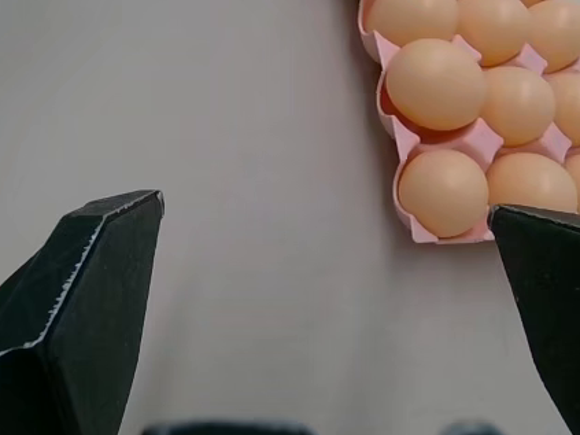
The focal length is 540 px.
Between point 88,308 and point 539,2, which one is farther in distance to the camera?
point 539,2

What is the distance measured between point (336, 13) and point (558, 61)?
0.415 feet

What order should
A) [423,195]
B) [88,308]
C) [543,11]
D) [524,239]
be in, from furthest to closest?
[543,11]
[423,195]
[524,239]
[88,308]

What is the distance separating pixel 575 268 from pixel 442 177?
0.518 feet

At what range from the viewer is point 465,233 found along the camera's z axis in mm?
242

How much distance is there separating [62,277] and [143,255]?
0.095ft

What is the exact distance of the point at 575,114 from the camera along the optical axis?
27.1cm

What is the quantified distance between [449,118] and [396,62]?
35 mm

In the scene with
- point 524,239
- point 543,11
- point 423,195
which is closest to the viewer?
point 524,239

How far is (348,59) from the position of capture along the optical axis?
288mm

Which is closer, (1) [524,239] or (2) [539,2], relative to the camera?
(1) [524,239]

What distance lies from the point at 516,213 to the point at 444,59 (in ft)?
0.531

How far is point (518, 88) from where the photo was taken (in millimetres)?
253

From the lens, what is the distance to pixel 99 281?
70mm

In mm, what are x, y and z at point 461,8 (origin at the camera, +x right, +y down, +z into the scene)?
(90, -109, 274)

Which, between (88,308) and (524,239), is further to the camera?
(524,239)

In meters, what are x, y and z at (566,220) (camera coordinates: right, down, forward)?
(0.042, 0.000, 0.081)

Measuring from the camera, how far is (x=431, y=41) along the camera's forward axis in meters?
0.240

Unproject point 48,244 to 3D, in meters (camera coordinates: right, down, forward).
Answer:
(-0.031, 0.003, 0.069)

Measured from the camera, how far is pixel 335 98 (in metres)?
0.275

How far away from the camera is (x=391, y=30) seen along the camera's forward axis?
0.255 m

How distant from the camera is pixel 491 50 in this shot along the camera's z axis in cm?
27.0
